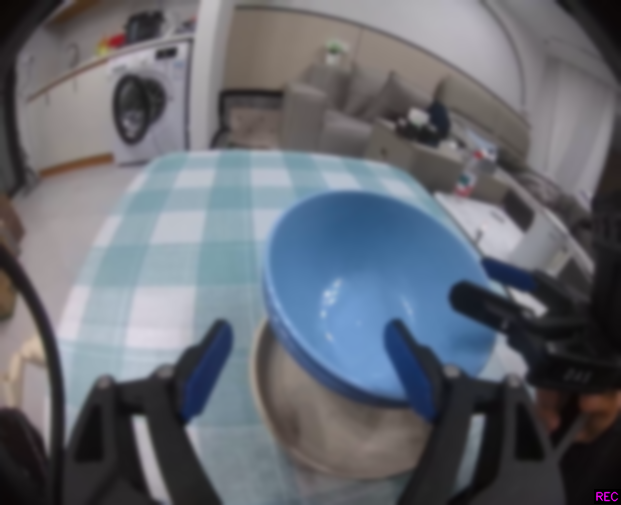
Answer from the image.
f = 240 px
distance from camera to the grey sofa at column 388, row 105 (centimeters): 133
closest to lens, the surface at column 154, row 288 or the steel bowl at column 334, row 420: steel bowl at column 334, row 420
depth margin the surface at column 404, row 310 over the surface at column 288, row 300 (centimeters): 5
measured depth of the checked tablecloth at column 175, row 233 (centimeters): 30
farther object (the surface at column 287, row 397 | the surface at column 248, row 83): surface at column 248, row 83
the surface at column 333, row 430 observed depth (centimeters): 16
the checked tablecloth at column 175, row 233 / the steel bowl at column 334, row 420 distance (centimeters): 30
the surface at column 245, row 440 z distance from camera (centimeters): 15
